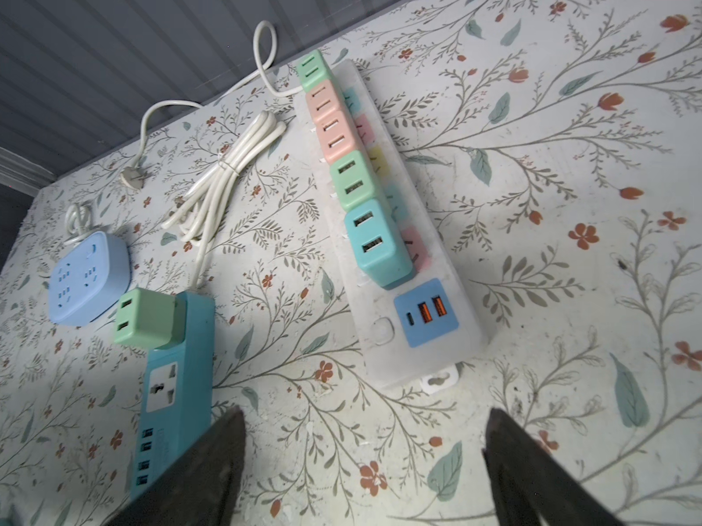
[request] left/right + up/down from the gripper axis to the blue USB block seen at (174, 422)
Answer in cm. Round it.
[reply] Aligning the claw with the blue USB block seen at (174, 422) in the end effector's frame takes 15 cm left and 14 cm down.
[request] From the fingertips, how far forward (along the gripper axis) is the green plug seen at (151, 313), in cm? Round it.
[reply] About 14 cm along the axis.
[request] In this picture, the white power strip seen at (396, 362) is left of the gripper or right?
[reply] Looks like right.
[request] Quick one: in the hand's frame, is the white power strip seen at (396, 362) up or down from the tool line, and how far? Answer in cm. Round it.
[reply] For the arm to point straight at the white power strip seen at (396, 362), its up/down shift in the gripper's own frame is 5 cm down.
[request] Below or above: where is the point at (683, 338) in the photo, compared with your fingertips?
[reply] In the photo, the point at (683, 338) is above the fingertips.
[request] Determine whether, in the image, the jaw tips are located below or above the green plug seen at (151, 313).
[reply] In the image, the jaw tips are below the green plug seen at (151, 313).
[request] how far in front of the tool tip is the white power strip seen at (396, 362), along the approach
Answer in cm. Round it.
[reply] The white power strip seen at (396, 362) is 8 cm ahead.
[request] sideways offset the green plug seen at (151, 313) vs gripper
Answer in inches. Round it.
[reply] It comes to 7 in left.
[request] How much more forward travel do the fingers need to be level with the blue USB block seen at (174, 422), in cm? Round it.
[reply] Approx. 10 cm.
